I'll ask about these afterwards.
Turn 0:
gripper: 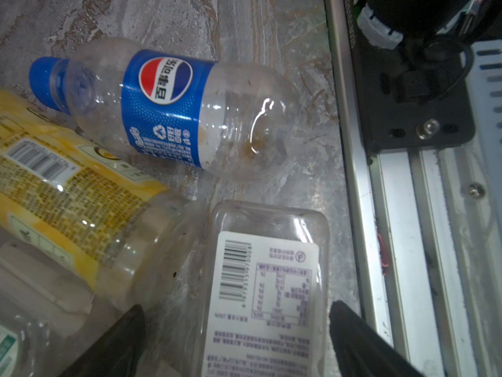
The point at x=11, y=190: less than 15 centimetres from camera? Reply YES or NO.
YES.
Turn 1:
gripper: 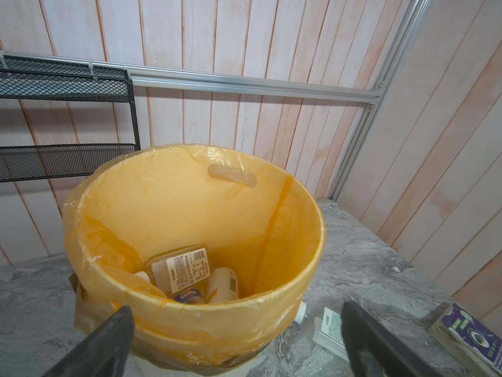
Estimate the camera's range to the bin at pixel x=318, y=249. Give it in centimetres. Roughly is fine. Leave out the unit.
20
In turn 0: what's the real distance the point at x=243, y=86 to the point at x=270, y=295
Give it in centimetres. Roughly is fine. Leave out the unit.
10
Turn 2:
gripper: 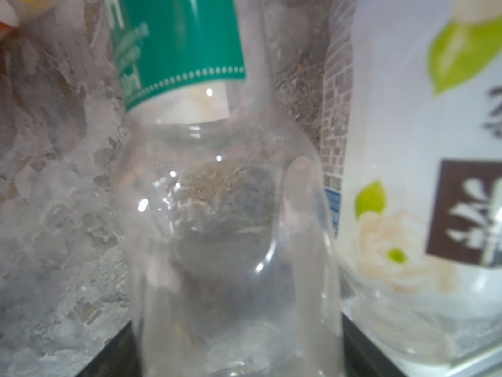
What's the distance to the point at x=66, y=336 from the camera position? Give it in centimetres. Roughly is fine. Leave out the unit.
10
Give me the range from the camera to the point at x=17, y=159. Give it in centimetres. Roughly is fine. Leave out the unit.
8
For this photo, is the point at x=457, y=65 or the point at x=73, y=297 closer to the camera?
point at x=457, y=65
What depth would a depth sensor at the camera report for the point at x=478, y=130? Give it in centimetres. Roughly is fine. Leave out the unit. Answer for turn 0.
16
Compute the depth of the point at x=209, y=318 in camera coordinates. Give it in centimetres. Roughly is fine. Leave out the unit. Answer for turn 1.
14
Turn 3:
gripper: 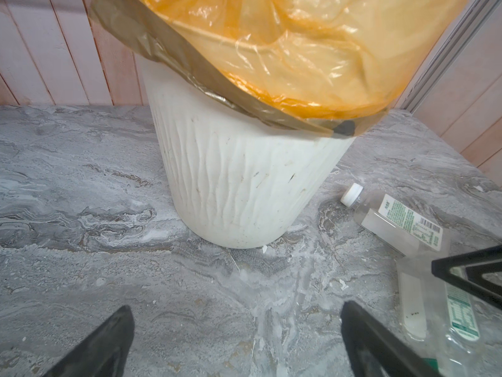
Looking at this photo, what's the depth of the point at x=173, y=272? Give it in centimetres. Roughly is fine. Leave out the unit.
27
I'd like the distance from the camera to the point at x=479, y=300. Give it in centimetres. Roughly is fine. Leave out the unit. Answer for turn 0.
15
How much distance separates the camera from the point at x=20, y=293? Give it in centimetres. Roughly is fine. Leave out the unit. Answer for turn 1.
38
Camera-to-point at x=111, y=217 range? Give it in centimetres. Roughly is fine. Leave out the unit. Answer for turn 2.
9
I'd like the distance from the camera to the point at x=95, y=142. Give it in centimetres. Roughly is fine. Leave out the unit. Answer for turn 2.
9
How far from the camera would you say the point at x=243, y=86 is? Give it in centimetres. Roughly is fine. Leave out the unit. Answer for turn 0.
11
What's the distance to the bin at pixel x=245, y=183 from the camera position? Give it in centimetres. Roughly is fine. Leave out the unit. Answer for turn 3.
19
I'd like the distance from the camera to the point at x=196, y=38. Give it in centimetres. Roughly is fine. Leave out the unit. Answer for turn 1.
43
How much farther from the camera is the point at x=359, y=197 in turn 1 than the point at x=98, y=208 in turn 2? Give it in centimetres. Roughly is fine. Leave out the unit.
76
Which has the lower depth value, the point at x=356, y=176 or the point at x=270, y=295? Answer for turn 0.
point at x=270, y=295
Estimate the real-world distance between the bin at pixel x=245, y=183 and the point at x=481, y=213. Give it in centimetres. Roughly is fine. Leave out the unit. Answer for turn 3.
55
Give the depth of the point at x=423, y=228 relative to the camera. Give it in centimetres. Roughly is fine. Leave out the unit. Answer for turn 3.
35
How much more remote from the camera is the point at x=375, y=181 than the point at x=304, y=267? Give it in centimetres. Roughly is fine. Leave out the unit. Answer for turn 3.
16
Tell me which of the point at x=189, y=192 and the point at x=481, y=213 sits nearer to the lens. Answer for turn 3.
point at x=189, y=192
